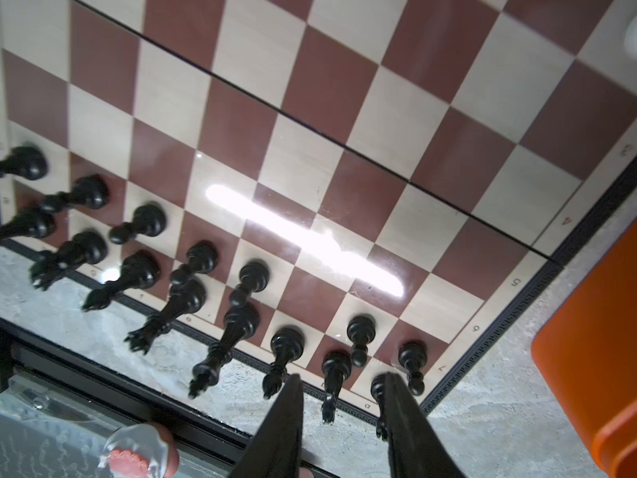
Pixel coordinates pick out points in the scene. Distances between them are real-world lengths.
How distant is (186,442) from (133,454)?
0.051 meters

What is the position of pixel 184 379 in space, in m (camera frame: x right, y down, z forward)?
(-0.105, 0.105, 0.227)

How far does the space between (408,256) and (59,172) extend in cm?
18.4

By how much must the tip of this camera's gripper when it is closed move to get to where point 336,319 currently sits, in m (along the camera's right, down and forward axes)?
(0.003, -0.007, 0.057)

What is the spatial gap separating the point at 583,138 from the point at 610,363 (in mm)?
90

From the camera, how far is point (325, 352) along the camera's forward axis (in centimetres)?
16.2

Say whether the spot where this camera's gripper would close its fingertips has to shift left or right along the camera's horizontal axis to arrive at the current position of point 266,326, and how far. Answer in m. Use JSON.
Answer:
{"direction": "left", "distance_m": 0.038}

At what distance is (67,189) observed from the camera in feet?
0.511

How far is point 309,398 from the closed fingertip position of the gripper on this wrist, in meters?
0.129

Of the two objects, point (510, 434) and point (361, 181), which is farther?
point (510, 434)

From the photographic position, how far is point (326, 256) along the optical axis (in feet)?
0.451

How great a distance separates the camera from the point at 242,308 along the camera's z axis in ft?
0.516

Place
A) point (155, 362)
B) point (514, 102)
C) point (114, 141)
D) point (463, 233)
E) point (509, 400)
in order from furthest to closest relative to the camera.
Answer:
point (155, 362) → point (509, 400) → point (114, 141) → point (463, 233) → point (514, 102)

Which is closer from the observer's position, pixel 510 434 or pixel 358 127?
pixel 358 127

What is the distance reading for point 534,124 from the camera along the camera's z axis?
96 mm

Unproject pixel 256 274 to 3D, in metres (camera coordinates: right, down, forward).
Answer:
(-0.031, 0.017, 0.143)

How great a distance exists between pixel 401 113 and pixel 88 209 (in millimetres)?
169

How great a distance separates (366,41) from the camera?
9.9 centimetres

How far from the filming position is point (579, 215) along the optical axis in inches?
4.09

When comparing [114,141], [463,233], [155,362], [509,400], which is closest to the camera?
[463,233]

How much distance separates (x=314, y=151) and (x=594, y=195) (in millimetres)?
118

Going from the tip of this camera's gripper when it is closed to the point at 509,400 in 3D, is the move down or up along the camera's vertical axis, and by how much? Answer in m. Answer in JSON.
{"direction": "down", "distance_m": 0.051}

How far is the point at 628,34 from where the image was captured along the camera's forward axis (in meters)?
0.080

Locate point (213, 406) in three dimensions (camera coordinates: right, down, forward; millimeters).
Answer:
(-86, 130, 234)

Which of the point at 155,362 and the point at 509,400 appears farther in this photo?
the point at 155,362

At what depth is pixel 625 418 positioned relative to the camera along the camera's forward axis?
0.094m

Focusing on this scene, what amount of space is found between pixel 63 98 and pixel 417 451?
19.3 centimetres
